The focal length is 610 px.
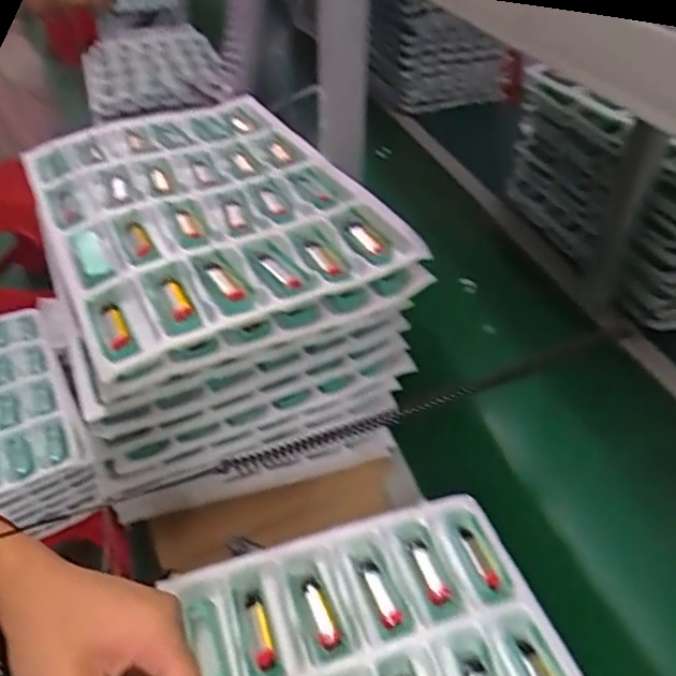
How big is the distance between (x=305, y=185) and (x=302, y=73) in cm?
134.2

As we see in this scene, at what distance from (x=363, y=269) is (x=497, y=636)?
339 millimetres

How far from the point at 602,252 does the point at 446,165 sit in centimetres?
41.5

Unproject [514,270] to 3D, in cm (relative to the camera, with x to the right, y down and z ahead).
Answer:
(33.3, -12.6, 115.4)

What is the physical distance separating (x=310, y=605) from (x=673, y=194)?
697 millimetres

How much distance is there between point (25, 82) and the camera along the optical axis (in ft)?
5.271

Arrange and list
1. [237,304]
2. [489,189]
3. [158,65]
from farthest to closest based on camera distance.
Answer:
[158,65] → [489,189] → [237,304]

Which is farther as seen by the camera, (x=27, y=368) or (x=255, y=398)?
(x=27, y=368)

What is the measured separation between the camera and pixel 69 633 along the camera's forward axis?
0.981 ft

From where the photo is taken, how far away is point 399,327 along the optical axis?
2.025 feet

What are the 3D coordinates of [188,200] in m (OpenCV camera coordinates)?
(-0.155, -0.143, 0.634)

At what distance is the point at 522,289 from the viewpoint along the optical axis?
1152mm

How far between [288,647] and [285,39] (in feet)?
5.336

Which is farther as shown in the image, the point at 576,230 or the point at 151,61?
the point at 151,61

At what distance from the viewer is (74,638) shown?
29.7cm

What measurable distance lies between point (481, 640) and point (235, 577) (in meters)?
0.219

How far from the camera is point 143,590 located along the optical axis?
330mm

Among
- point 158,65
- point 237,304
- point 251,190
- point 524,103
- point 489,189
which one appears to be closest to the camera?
point 237,304

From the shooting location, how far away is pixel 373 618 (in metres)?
0.530

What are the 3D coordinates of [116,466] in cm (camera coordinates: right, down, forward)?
(-20.4, 11.8, 56.4)

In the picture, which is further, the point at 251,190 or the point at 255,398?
the point at 251,190

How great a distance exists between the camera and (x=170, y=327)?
516 millimetres

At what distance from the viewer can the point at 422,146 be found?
51.87 inches
